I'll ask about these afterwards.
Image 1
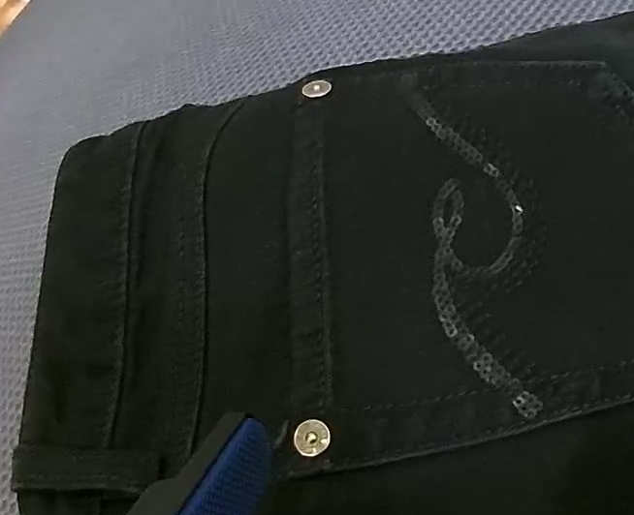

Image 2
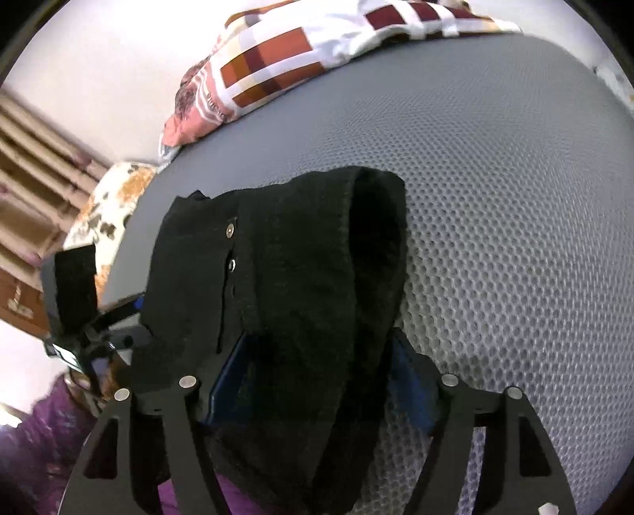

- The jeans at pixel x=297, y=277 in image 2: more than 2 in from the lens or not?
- Yes.
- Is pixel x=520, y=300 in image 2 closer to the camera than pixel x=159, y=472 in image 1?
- Yes.
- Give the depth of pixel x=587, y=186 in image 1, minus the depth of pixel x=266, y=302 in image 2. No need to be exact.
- 2 in.
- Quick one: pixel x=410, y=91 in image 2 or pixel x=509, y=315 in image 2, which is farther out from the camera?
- Pixel x=410, y=91 in image 2.
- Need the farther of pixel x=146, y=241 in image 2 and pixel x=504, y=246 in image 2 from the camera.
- Pixel x=146, y=241 in image 2.
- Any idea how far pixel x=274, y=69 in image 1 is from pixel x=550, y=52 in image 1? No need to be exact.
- 6 in.
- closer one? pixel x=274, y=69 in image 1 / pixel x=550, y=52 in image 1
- Pixel x=550, y=52 in image 1.
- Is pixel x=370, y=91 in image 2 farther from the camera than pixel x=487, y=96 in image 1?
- Yes.
